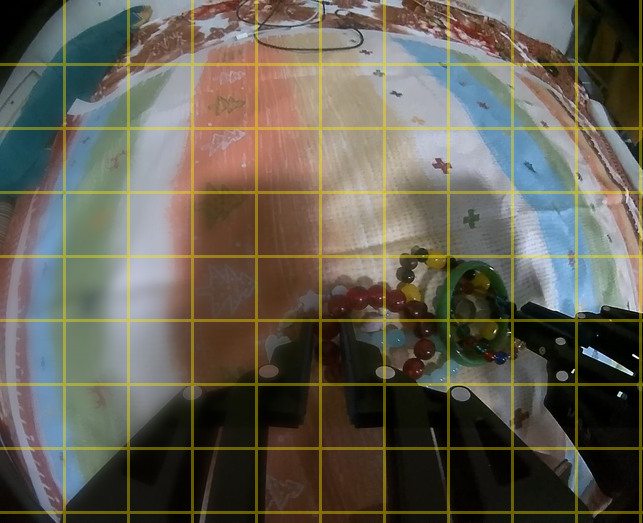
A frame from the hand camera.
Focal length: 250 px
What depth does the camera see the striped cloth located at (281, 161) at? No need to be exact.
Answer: The striped cloth located at (281, 161) sits about 181 millimeters away.
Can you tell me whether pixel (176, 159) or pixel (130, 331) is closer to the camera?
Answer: Pixel (130, 331) is closer to the camera.
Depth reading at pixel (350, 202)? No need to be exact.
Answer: About 172 millimeters.
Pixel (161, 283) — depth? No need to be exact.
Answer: 143 millimeters or so.
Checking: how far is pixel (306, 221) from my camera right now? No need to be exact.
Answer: That's 166 millimeters.
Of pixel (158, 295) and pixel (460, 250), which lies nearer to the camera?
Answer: Pretty sure it's pixel (158, 295).
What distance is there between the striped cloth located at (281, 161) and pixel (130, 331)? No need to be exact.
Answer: About 173 millimeters, straight-line.
